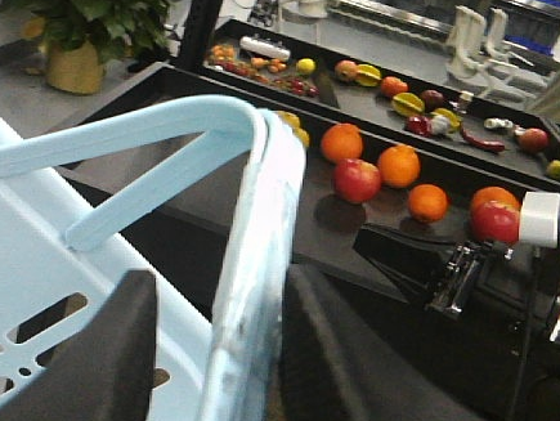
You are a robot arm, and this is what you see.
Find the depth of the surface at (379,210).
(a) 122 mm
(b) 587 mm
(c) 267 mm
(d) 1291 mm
d
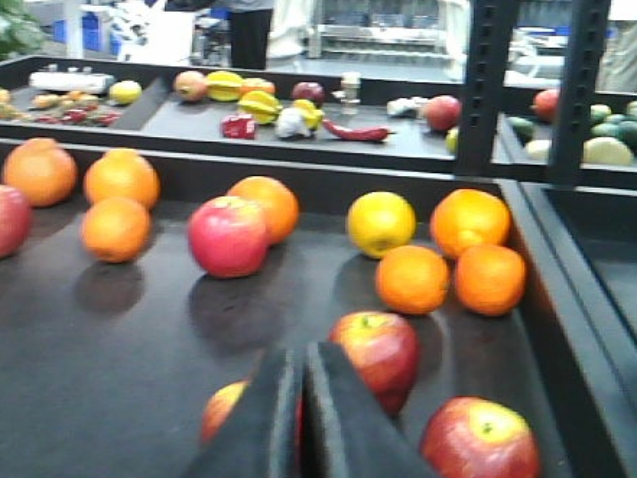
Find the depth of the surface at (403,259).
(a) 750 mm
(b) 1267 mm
a
